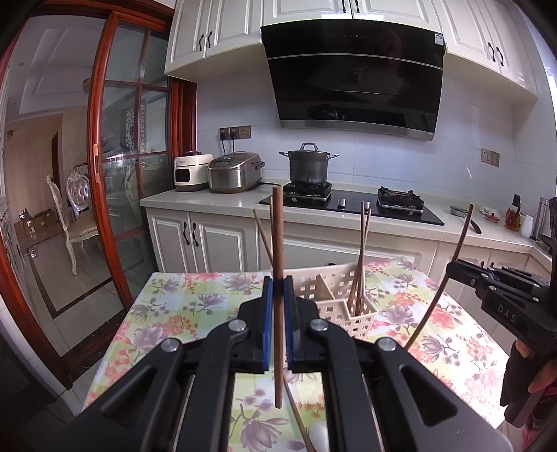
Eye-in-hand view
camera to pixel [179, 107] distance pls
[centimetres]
139.8 centimetres.
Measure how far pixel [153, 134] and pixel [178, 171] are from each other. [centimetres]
44.1 centimetres.
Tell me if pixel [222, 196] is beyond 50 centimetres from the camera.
Yes.
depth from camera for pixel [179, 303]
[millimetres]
449 millimetres.
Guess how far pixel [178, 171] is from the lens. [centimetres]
122.4 centimetres.
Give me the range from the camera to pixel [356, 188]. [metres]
1.264 metres.
